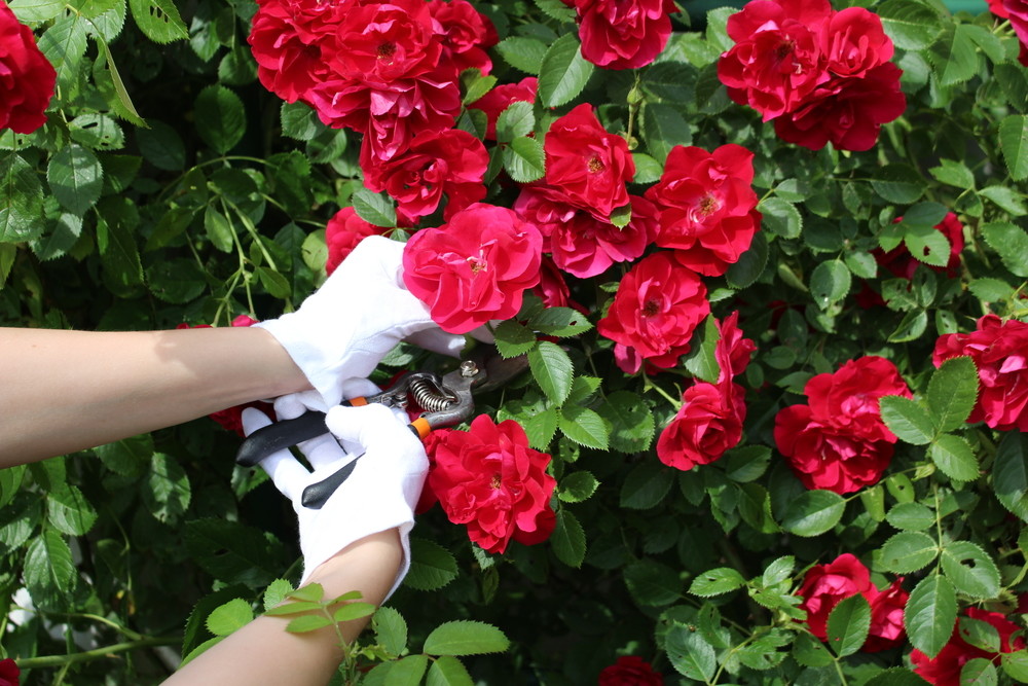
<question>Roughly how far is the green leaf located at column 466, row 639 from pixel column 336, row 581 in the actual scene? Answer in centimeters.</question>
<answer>8.0cm.</answer>
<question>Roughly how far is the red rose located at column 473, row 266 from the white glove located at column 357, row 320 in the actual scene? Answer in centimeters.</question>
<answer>9.3cm.</answer>
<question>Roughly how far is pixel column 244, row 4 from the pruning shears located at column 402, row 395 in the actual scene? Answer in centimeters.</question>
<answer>32.0cm.</answer>
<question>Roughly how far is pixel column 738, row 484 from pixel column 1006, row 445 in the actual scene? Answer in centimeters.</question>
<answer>18.3cm.</answer>
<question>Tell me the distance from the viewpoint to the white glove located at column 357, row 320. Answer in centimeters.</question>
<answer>92.3cm.</answer>
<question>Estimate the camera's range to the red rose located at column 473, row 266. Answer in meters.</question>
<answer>0.879m.</answer>
